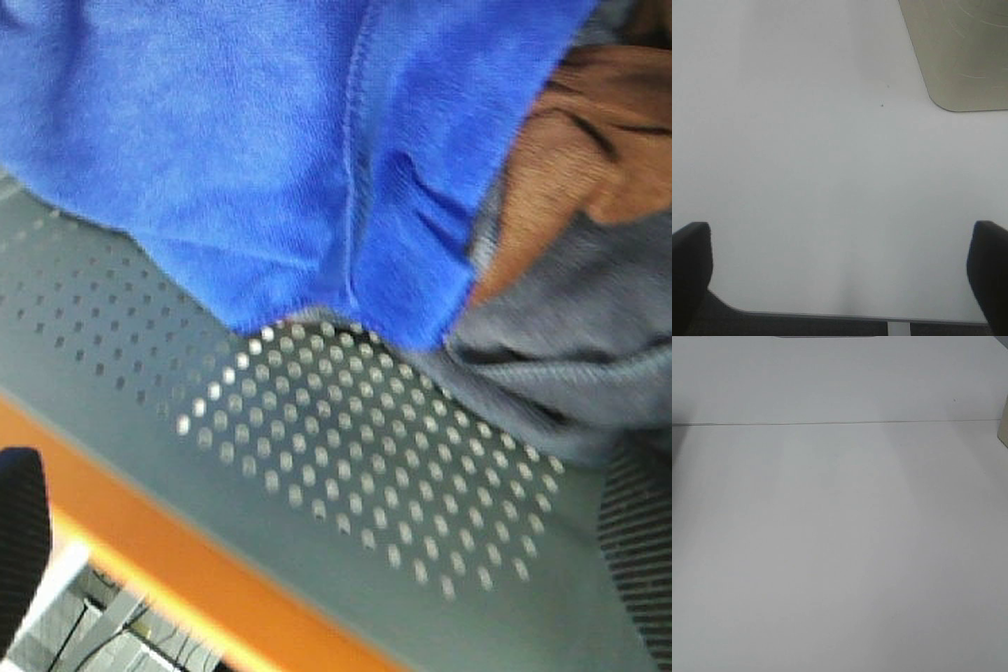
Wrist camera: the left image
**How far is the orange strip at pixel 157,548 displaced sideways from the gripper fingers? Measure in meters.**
Left 0.055m

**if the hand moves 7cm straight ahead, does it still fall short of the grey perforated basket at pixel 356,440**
Yes

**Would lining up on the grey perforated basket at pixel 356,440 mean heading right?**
Yes

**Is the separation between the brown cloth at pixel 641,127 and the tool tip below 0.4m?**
Yes

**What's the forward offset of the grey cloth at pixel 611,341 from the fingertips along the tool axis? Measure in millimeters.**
Around 118mm

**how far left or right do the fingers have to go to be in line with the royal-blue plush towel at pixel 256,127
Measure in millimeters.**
Left 23mm

